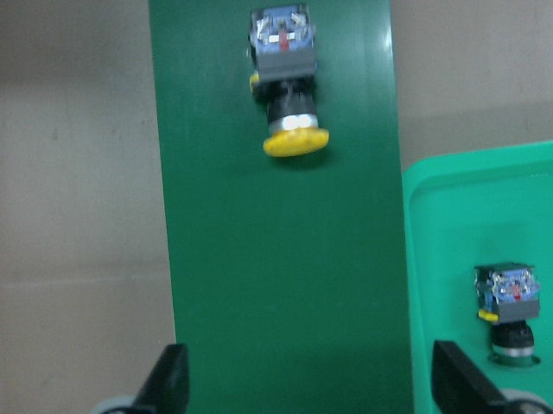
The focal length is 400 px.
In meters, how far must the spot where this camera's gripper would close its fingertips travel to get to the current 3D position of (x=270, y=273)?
0.090

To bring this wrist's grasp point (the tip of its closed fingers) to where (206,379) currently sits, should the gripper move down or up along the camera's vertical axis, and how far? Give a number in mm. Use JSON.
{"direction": "down", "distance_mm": 48}

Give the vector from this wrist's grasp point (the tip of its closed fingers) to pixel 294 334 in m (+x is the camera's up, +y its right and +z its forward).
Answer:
(-0.021, -0.003, 0.088)

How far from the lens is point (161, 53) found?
0.238 meters

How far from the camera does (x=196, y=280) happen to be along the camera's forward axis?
243mm

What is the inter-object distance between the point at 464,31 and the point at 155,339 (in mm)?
350

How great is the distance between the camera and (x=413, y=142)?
0.322 m

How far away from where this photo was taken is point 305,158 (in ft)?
0.800

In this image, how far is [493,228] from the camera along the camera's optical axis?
12.74 inches

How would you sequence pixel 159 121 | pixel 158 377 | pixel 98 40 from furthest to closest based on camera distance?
pixel 98 40 > pixel 159 121 > pixel 158 377

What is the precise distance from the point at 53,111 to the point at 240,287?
0.677ft

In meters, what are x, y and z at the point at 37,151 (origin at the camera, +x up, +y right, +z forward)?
(0.041, -0.190, 0.310)

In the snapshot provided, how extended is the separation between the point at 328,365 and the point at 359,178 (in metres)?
0.118

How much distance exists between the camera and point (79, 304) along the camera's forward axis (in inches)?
12.38

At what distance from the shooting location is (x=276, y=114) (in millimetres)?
225

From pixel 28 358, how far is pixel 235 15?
0.302 m

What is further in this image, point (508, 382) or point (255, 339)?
point (508, 382)

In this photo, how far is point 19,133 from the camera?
0.309 metres

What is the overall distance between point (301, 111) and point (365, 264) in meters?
0.101

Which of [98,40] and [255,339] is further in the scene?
[98,40]

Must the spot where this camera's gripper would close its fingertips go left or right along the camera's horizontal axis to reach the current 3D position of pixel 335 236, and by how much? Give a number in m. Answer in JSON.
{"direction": "right", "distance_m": 0.022}

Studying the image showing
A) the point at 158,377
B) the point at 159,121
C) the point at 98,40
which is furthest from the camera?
the point at 98,40

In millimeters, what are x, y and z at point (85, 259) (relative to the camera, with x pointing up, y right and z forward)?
(-43, -155, 314)

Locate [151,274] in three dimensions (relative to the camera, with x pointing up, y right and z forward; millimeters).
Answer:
(-56, -103, 316)

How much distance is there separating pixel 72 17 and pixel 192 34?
0.136 metres

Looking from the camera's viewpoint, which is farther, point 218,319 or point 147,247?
point 147,247

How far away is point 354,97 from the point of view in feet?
0.800
